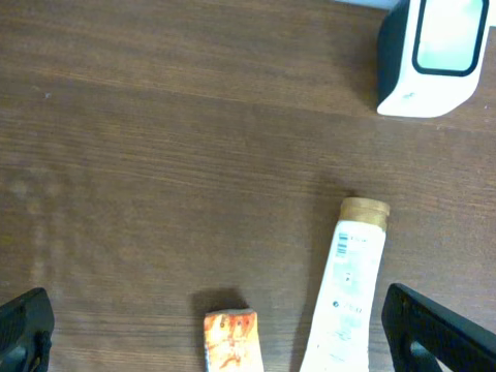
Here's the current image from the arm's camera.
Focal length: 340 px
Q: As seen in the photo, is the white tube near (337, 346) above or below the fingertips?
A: In the photo, the white tube near (337, 346) is below the fingertips.
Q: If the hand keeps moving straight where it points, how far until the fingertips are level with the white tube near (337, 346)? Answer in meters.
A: About 0.163 m, forward only.
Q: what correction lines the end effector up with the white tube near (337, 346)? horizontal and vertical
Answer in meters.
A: Go 0.120 m to the right and 0.224 m down.
